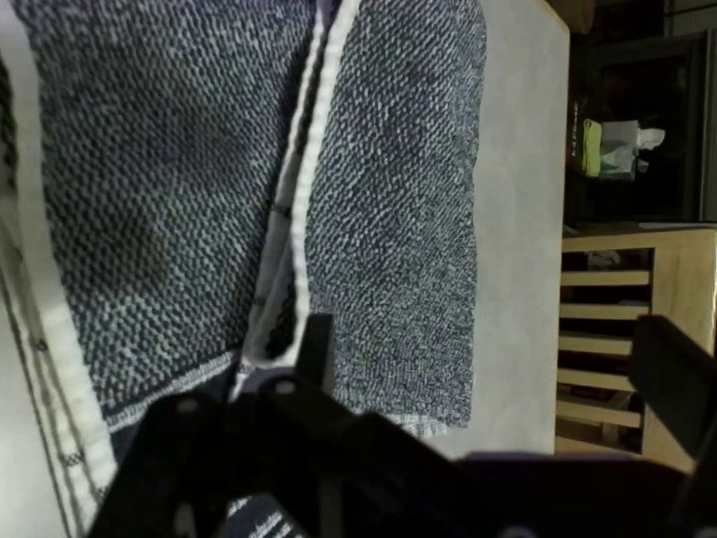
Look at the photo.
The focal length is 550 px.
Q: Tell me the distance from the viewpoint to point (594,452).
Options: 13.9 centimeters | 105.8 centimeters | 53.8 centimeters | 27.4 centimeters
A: 105.8 centimeters
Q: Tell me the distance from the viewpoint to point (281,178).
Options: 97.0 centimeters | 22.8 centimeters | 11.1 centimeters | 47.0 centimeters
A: 22.8 centimeters
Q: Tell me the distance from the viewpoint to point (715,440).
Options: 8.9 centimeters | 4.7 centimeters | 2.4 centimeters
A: 8.9 centimeters
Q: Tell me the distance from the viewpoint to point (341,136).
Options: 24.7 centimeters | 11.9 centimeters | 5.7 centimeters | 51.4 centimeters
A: 24.7 centimeters
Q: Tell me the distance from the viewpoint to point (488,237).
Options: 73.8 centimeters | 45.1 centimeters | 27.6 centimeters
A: 45.1 centimeters
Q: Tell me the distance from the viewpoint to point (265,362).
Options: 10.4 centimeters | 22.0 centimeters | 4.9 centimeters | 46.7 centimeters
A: 22.0 centimeters
